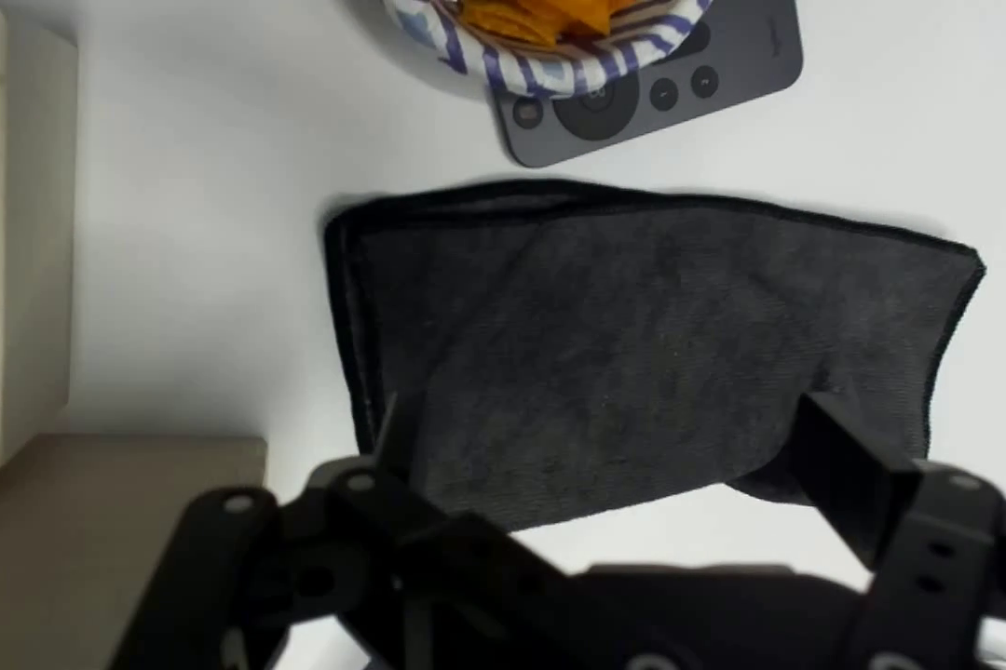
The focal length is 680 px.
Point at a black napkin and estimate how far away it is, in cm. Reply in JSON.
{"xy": [610, 324], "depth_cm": 30.2}
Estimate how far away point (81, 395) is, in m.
0.267
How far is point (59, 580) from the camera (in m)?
0.180
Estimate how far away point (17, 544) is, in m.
0.194
